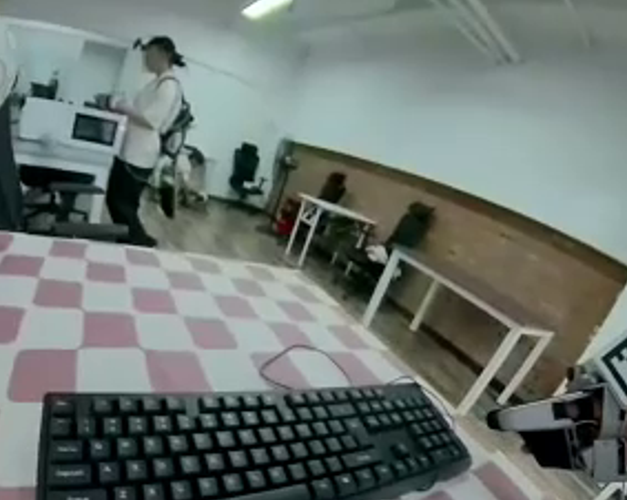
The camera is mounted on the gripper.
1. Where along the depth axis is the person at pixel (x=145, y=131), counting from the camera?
87.0 inches
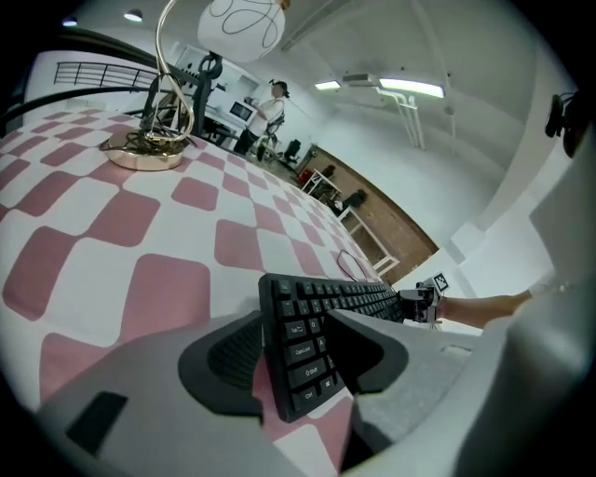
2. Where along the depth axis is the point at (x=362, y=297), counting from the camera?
8.9 inches
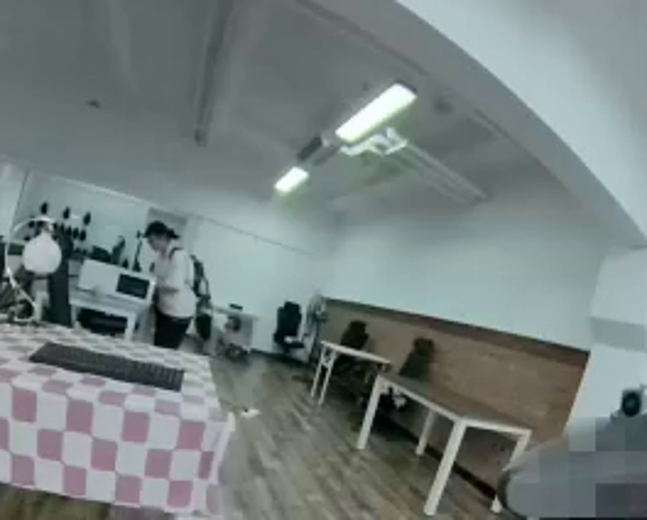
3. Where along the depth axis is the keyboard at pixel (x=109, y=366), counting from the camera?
39.2 inches
